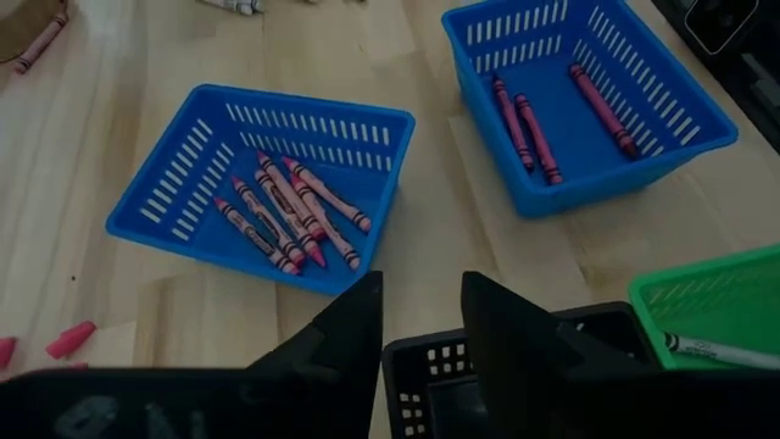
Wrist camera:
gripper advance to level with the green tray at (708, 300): 8 cm
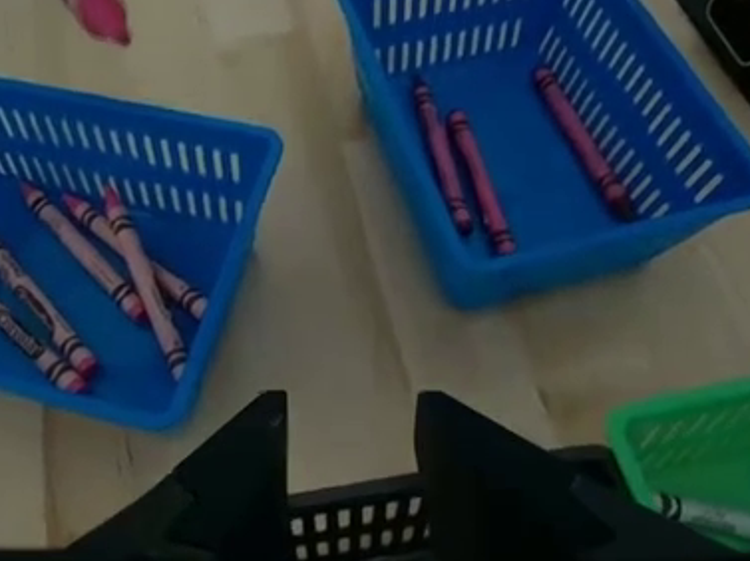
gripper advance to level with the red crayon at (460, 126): 20 cm
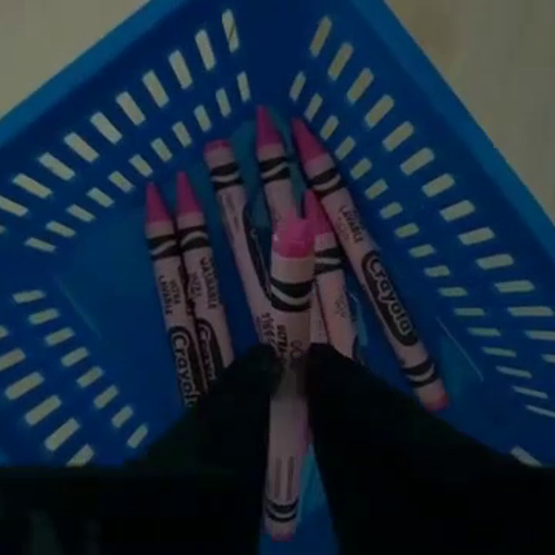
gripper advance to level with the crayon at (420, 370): 3 cm
